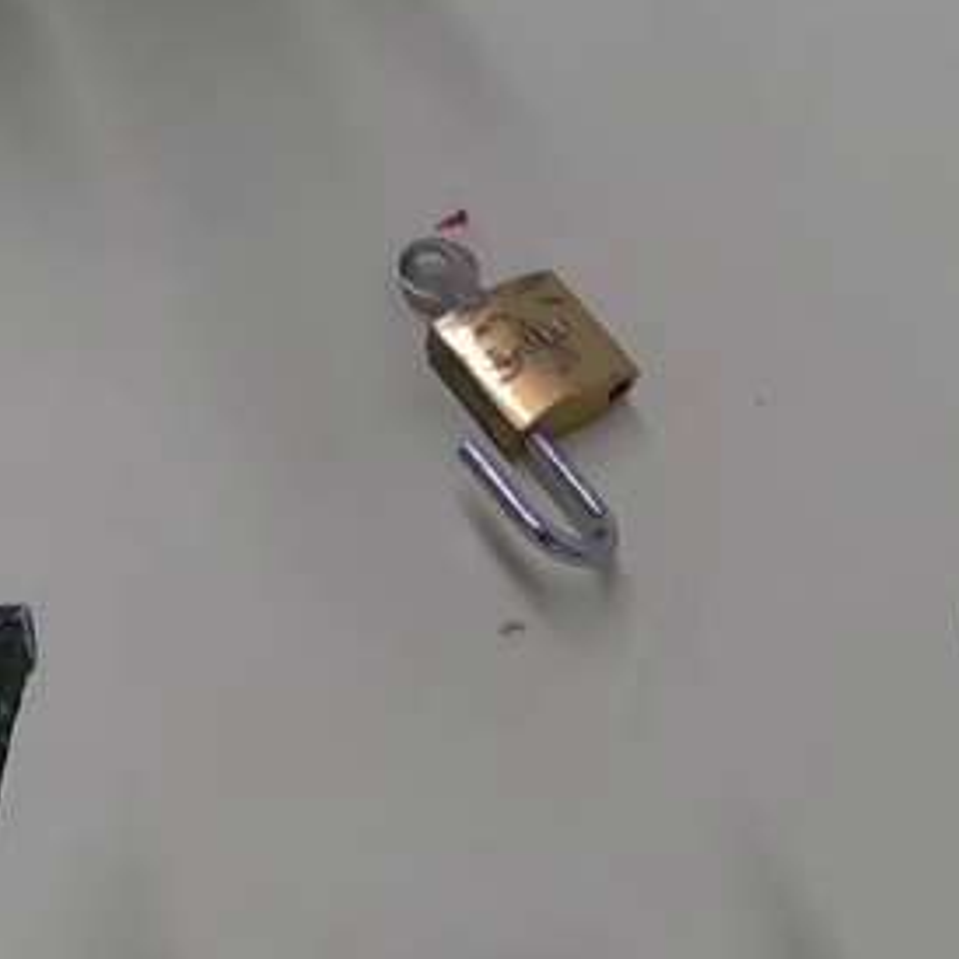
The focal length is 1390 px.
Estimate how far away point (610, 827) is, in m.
0.178
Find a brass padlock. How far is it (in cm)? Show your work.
Location: (519, 351)
Edges: (472, 416), (631, 362)
Size in pixels = sqrt((631 - 472)**2 + (416 - 362)**2) = 168 px
Real size ~ 2.5 cm
Depth = focal length * real size / size in pixels = 1390 * 2.5 / 168 = 20.7 cm
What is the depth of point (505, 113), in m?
0.244
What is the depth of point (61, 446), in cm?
19.6
